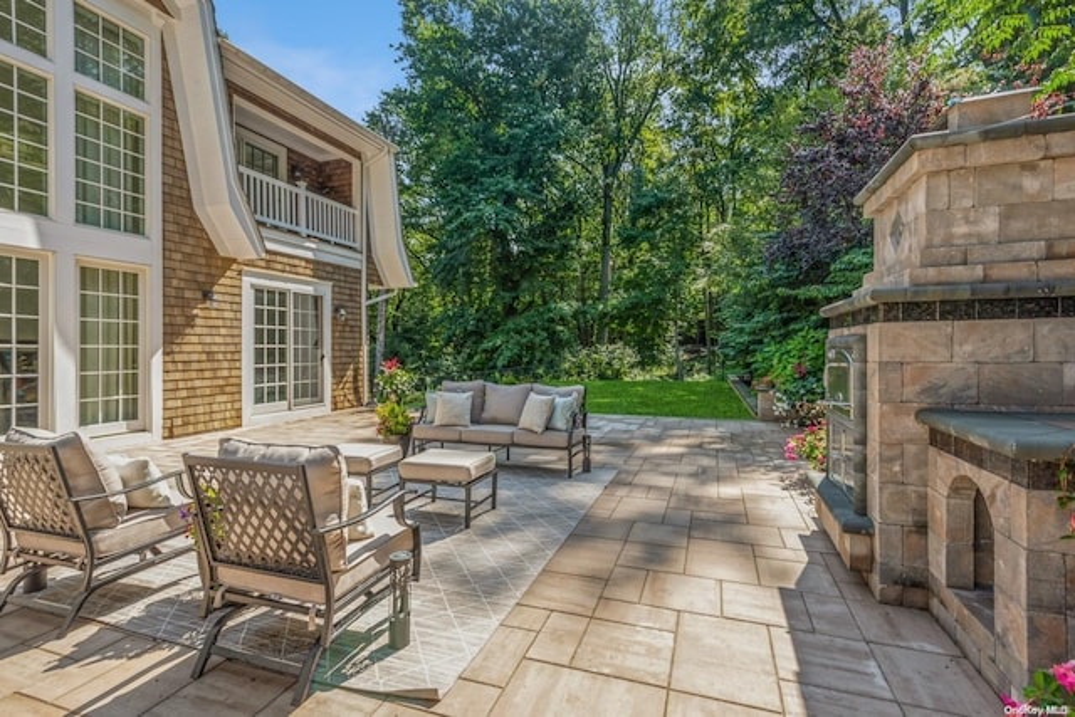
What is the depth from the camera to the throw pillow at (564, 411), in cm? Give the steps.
Edge pixels: (569, 395), (560, 430)
True size across the line of sight: about 40.3 cm
Size in pixels = sqrt((569 - 560)^2 + (430 - 395)^2) = 36 px
Focal length: about 530 px
Distance = focal length * true size / size in pixels = 530 * 40.3 / 36 = 593.3 cm
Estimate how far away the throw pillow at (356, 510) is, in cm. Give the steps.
Edge pixels: (357, 478), (359, 540)
True size across the line of sight: about 31.8 cm
Size in pixels = sqrt((359 - 357)^2 + (540 - 478)^2) = 62 px
Distance = focal length * true size / size in pixels = 530 * 31.8 / 62 = 271.8 cm
